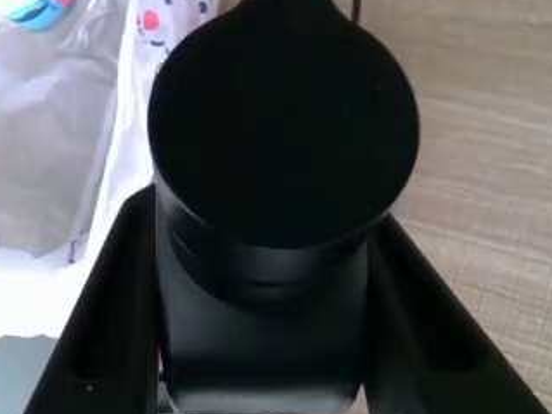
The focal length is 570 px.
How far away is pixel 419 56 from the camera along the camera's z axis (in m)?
0.352

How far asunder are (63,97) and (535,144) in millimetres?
329

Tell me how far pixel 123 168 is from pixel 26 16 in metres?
0.143

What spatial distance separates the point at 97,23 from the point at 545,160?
12.77 inches

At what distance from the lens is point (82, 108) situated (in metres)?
0.428

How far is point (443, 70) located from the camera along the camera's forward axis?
1.138 feet

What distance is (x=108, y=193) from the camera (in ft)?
1.091

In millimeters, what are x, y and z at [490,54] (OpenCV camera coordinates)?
(119, -85, 340)

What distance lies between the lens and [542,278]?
315 millimetres

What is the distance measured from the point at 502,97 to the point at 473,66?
25 mm

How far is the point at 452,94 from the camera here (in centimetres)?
34.3

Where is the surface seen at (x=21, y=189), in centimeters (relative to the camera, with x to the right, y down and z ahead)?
(-20.6, -1.5, 43.4)

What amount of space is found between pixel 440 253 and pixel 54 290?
0.240 m

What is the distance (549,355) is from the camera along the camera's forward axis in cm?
30.8

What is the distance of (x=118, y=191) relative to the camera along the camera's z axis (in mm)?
334

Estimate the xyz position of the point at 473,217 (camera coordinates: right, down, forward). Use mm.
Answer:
(108, 6, 330)

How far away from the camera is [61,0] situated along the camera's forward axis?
0.381m
